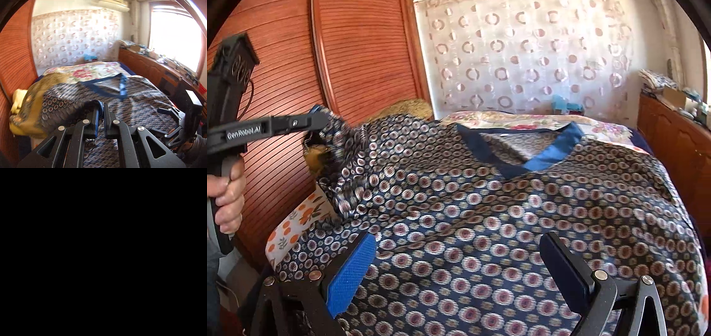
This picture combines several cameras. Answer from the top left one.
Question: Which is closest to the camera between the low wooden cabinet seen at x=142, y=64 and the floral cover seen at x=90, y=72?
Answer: the floral cover

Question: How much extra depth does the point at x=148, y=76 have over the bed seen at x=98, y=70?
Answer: around 0.21 m

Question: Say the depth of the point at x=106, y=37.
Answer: around 1.85 m

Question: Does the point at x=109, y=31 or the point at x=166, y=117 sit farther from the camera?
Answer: the point at x=109, y=31

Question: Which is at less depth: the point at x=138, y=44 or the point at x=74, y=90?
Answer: the point at x=74, y=90

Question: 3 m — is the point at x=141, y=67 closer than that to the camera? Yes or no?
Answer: yes

